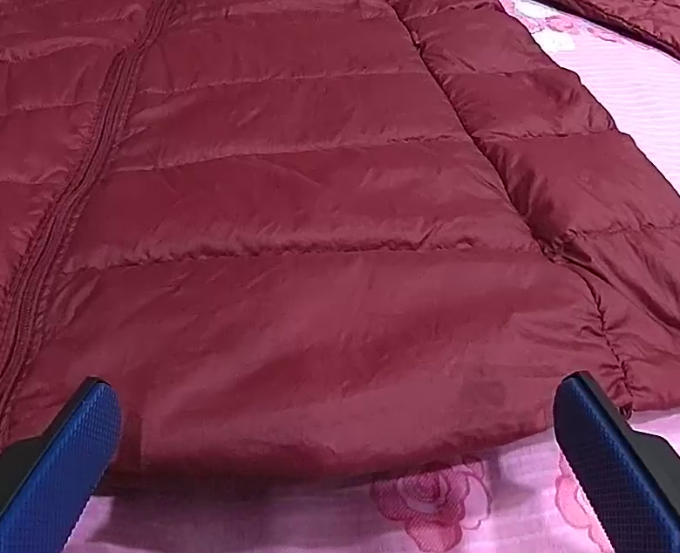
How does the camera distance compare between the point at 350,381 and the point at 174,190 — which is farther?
the point at 174,190

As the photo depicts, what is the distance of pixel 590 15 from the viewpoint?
0.357 m

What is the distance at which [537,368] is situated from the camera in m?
0.150

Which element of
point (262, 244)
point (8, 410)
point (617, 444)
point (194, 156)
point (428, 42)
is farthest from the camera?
point (428, 42)

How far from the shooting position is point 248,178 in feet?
0.704

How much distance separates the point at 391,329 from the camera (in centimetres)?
16.0

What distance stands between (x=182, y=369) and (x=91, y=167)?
0.427 ft

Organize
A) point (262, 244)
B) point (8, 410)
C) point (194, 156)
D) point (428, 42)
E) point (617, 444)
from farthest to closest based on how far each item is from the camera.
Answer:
point (428, 42) → point (194, 156) → point (262, 244) → point (8, 410) → point (617, 444)

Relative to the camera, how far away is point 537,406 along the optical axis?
14.3 cm

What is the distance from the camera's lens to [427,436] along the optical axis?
13.9 centimetres

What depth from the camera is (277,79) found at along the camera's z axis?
10.53 inches

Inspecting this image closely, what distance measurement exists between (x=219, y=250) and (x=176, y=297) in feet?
0.082

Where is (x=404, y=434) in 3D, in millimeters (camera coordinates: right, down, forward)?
(17, 42, 139)

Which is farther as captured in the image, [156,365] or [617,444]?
[156,365]

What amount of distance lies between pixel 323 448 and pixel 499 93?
0.669 ft

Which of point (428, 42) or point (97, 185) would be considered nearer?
point (97, 185)

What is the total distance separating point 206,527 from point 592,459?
11.0 centimetres

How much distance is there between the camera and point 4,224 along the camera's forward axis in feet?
0.674

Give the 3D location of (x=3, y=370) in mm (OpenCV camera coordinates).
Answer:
(-114, 34, 155)

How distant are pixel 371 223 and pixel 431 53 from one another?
14.9cm

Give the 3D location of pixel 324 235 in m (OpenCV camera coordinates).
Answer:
(-0.005, -0.014, 0.191)

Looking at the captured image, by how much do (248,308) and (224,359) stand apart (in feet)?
0.068

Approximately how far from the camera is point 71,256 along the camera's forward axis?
190 millimetres
